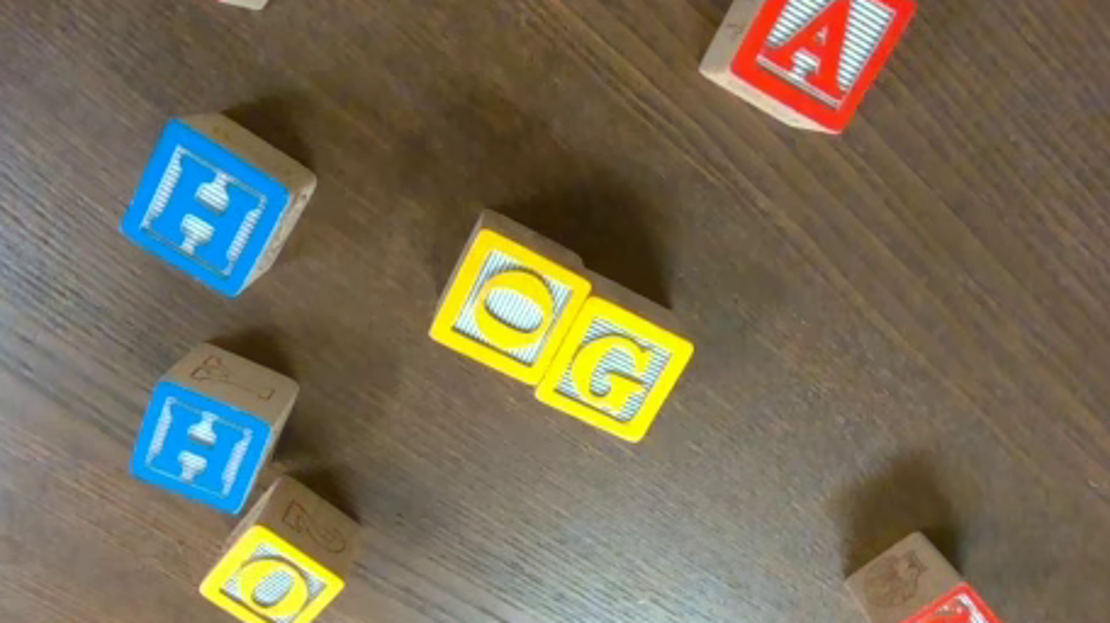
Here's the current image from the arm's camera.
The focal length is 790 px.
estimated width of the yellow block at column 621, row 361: 3 centimetres
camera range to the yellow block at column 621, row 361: 20 centimetres
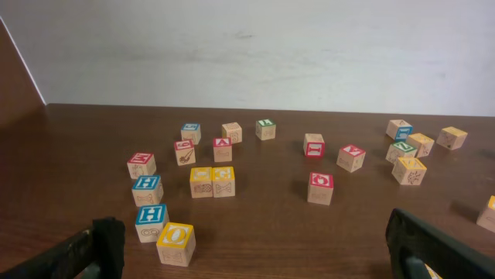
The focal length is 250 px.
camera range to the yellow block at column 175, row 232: 26 centimetres
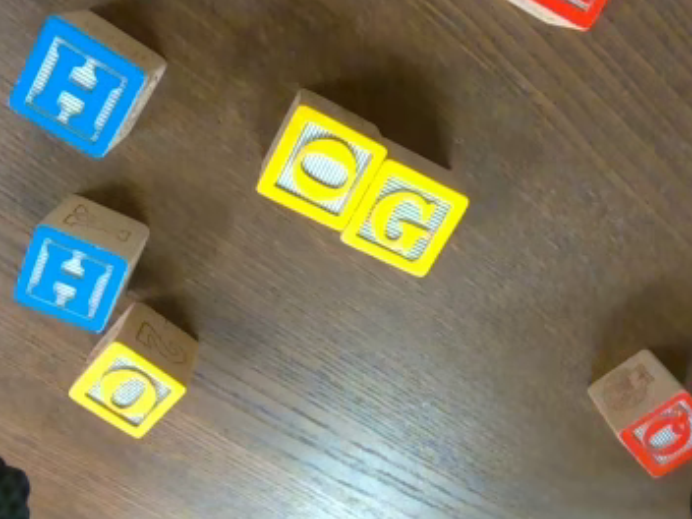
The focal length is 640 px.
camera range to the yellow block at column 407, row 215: 20 centimetres
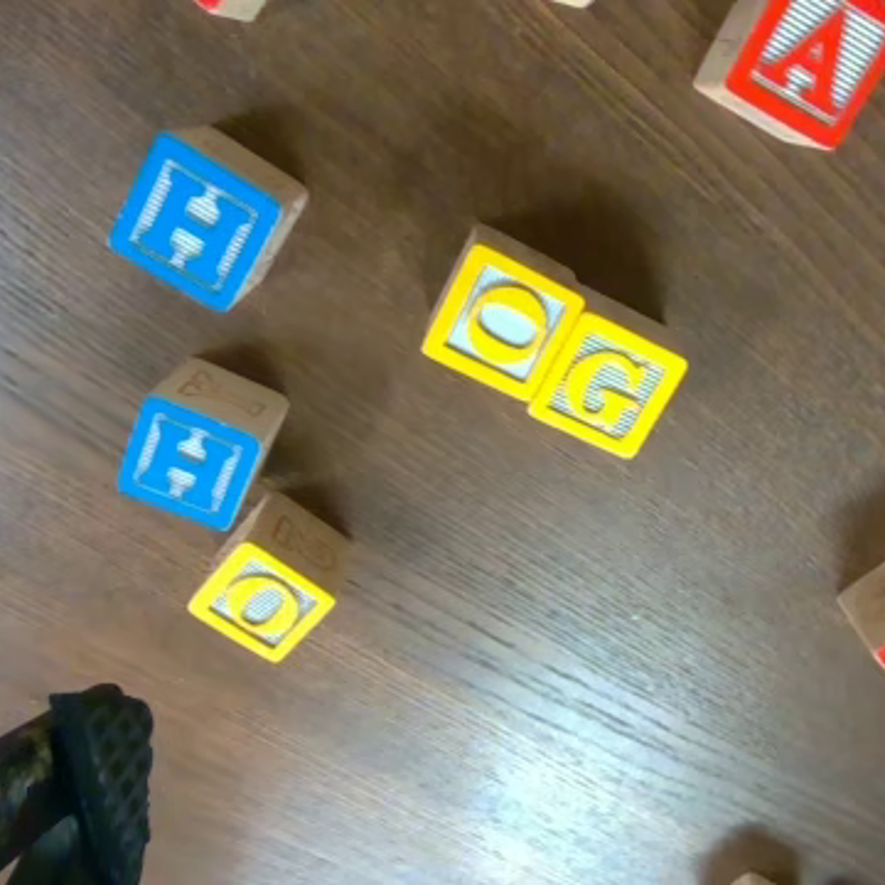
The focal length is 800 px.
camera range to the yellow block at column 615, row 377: 20 centimetres
